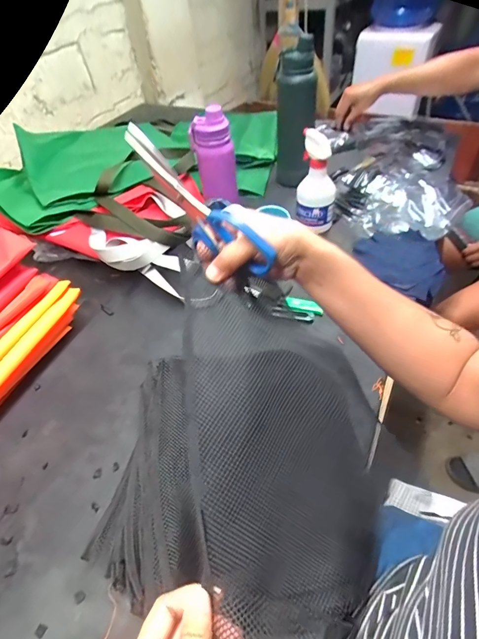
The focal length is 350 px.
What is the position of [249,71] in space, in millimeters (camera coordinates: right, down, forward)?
(62, -1511, 2136)

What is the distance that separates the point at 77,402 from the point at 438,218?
29.56 inches

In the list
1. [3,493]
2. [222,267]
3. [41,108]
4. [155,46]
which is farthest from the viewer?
[155,46]

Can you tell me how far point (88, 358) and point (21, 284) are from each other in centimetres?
15.0

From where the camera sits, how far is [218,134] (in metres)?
0.678

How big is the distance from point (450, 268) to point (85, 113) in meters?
1.348

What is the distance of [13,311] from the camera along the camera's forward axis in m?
0.517

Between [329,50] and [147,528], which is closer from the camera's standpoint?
[147,528]

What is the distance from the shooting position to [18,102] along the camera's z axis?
1077mm

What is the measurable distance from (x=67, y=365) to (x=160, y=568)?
1.162 feet

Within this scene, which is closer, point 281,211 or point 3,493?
point 3,493

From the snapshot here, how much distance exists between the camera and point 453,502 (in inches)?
21.24

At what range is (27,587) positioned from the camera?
0.366 metres

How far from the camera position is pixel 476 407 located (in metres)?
0.329

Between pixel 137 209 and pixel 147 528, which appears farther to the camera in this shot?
pixel 137 209

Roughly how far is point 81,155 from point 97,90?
56.3cm

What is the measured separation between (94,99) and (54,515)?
1390 mm

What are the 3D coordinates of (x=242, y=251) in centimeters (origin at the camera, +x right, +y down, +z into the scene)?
(0.3, -6.2, 31.8)

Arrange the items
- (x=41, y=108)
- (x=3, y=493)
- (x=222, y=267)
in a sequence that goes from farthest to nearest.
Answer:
(x=41, y=108), (x=3, y=493), (x=222, y=267)

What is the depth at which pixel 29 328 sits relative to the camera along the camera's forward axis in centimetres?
53.8

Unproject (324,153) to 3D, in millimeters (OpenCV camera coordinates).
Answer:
(158, -309, 652)

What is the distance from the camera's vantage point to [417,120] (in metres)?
1.035

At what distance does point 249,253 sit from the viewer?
0.319 meters
